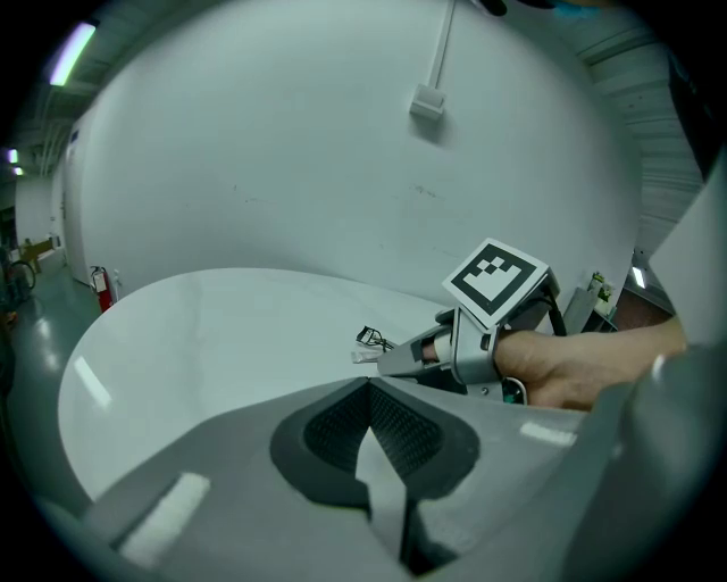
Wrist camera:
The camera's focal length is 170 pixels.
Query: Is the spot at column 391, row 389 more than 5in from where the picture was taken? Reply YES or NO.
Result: NO
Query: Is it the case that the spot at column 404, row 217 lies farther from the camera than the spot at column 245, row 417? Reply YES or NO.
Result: YES
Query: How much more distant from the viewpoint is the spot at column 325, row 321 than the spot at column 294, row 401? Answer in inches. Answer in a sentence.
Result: That's about 9in.
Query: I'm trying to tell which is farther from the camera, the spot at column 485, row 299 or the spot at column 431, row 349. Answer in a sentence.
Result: It's the spot at column 431, row 349.
